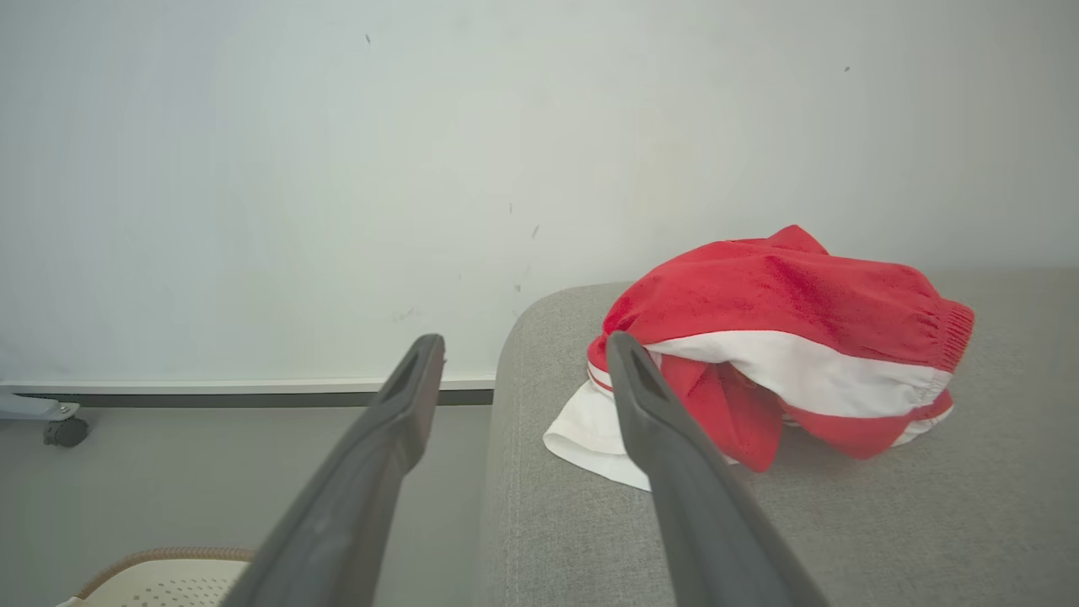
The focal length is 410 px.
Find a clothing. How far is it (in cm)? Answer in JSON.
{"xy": [783, 338], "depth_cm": 21.4}
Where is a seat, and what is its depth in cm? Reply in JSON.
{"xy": [888, 529], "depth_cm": 20.9}
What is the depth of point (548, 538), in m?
0.25
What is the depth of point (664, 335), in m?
0.25
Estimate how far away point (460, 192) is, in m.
0.55
